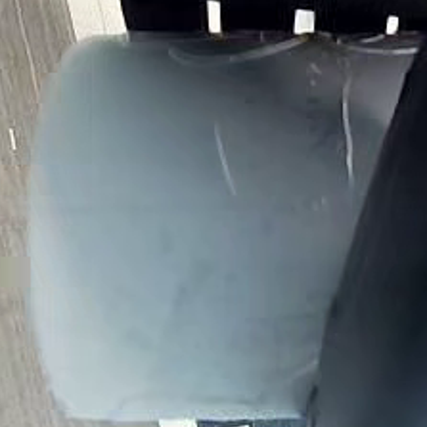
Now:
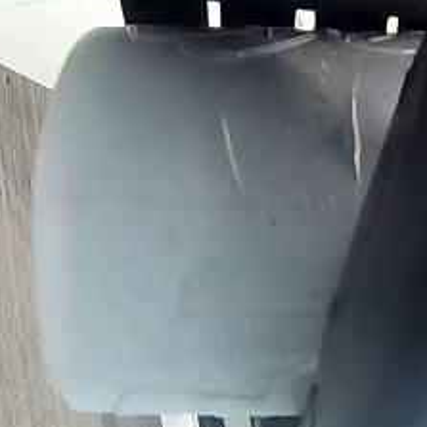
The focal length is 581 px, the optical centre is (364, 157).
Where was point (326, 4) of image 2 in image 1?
on the gripper
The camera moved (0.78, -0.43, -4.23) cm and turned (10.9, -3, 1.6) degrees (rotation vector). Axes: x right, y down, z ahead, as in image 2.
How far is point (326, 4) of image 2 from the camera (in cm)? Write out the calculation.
Same point in image 1: it moves with the camera, so can't triangulate
Estimated depth ~ 9.7 cm
